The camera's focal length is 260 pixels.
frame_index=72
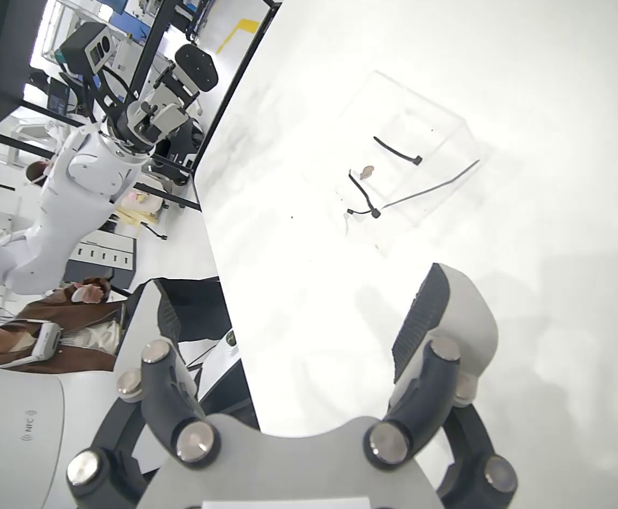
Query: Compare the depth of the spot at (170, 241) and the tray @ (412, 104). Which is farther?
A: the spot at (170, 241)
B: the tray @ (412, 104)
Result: A
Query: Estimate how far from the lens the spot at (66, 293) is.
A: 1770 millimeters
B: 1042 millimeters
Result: B
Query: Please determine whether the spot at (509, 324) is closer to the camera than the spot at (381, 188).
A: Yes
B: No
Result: A
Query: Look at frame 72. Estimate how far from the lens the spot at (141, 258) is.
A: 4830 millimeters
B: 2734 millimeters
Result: B
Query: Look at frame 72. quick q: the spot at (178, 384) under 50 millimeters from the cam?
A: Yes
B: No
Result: B
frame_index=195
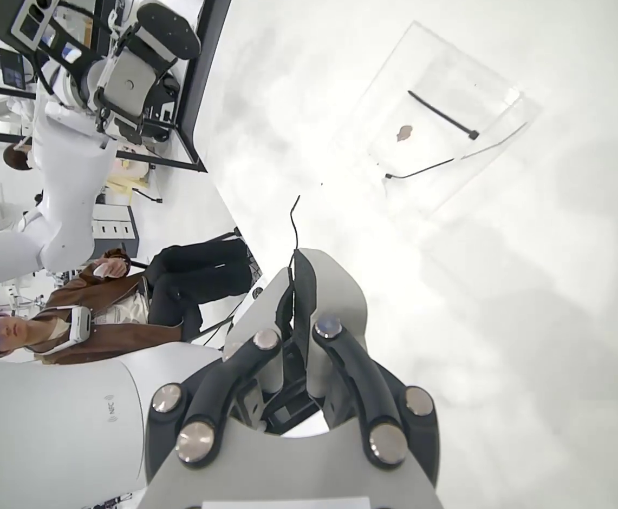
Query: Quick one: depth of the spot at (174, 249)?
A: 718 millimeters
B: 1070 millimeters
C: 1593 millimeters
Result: B
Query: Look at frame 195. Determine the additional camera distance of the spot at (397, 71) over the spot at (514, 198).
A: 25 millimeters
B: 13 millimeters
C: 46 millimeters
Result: C
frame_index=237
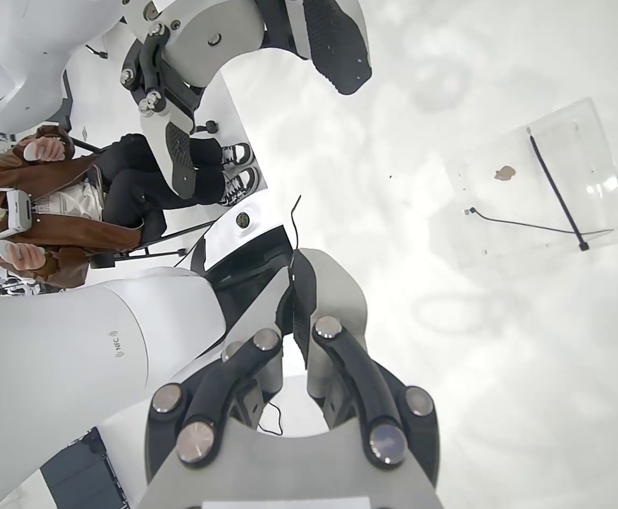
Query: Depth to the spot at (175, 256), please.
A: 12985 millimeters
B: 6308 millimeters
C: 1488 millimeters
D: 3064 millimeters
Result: C
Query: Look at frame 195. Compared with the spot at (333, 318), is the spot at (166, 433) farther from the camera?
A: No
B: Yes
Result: A
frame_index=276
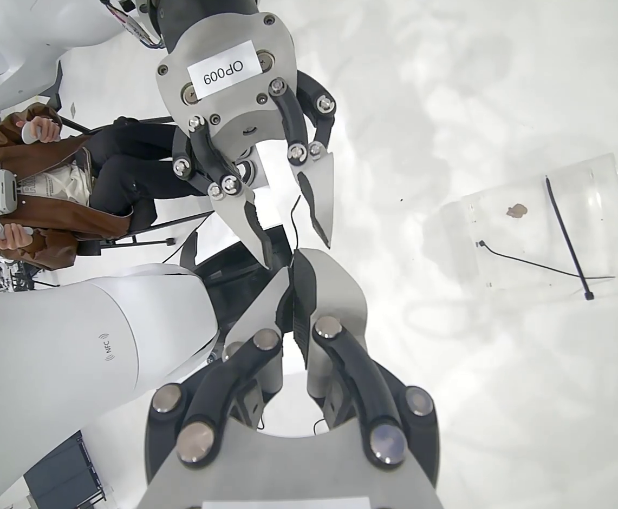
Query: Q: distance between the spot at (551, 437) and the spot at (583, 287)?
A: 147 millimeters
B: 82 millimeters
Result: A
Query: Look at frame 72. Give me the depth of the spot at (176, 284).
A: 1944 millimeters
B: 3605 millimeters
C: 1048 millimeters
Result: C
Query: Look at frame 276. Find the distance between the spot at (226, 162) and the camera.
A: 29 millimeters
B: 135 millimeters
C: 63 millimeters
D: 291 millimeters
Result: B
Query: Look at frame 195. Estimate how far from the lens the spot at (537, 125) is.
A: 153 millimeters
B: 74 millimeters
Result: A
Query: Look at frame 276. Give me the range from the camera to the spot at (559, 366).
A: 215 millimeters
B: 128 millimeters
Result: A
